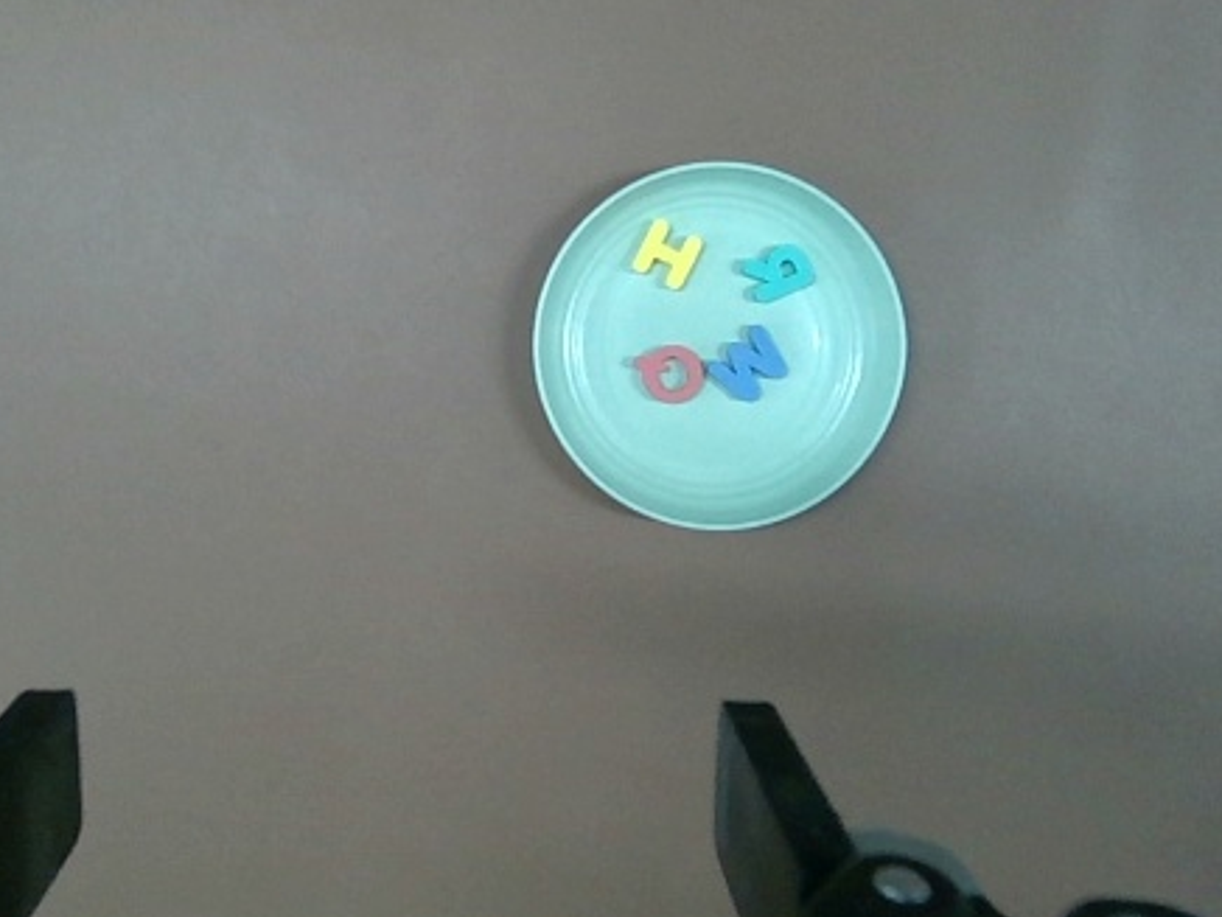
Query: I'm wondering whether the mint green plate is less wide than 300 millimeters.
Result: Yep.
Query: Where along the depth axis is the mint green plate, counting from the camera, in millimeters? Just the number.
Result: 607
